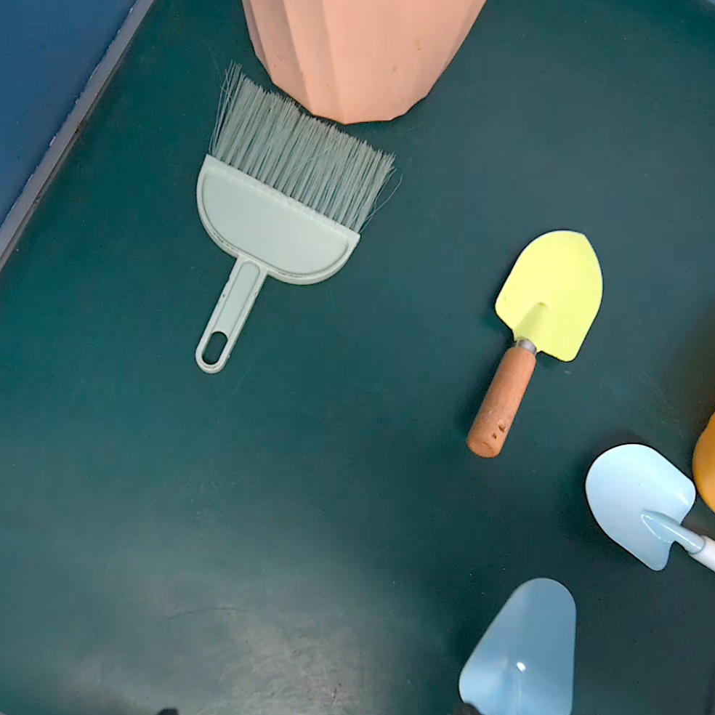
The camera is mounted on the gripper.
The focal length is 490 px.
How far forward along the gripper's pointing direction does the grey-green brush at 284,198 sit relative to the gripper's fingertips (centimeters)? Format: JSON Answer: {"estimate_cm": 31.4}
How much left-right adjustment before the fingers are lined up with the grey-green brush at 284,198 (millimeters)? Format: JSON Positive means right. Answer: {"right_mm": -23}
